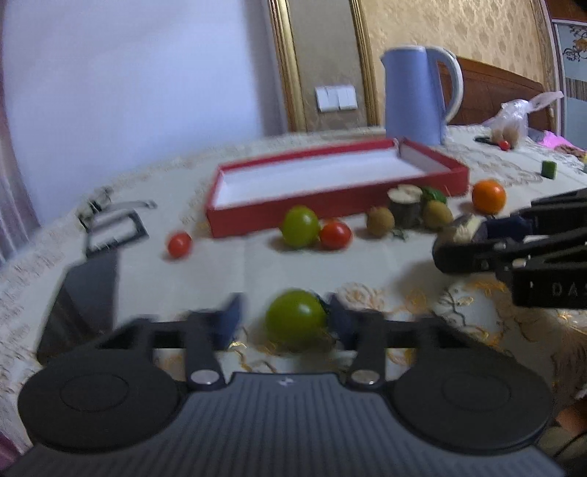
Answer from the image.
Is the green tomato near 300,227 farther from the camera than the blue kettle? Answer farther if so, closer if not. closer
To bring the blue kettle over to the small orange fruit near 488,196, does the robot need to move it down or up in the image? down
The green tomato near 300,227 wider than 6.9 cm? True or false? false
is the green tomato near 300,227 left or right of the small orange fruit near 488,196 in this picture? left
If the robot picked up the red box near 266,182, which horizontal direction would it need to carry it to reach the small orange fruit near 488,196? right
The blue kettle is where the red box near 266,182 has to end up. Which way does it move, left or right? right
